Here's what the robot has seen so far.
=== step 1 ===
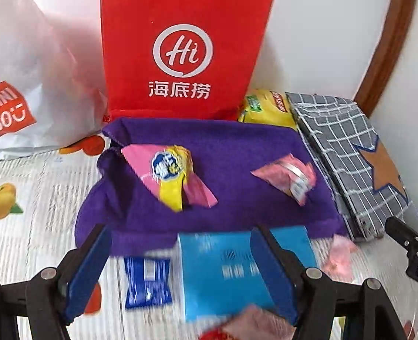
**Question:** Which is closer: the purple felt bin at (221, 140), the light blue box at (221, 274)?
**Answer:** The light blue box

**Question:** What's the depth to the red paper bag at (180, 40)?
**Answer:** About 10.7 in

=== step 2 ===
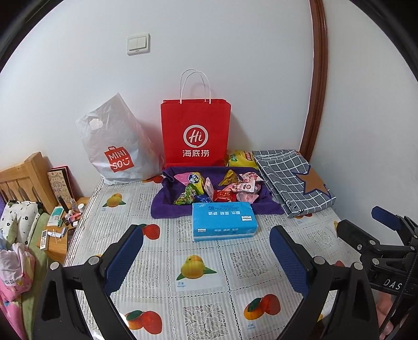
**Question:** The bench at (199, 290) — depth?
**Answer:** About 10.9 in

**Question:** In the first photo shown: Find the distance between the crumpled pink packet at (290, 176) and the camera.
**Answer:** About 12.7 in

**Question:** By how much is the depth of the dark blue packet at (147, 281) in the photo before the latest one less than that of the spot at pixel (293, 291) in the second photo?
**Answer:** 1.7 in

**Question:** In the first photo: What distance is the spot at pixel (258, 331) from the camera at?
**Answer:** About 6.9 in

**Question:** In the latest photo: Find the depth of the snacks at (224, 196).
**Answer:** About 19.0 in

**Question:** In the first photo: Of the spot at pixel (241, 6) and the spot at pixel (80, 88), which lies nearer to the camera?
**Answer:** The spot at pixel (241, 6)

